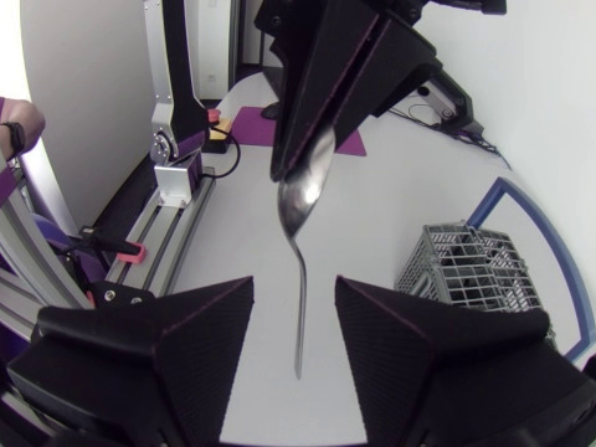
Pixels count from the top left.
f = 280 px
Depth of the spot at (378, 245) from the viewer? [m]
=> 0.450 meters, roughly.
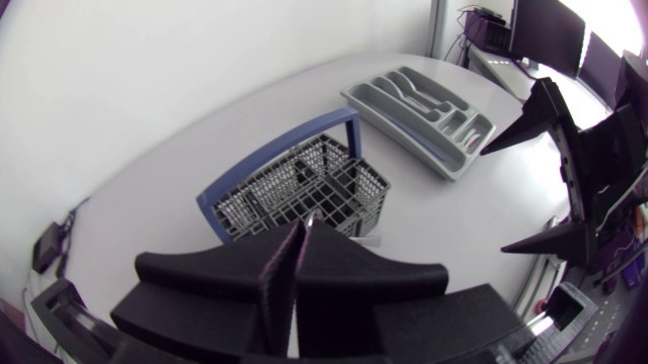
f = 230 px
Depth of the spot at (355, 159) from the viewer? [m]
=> 0.328 meters, roughly.
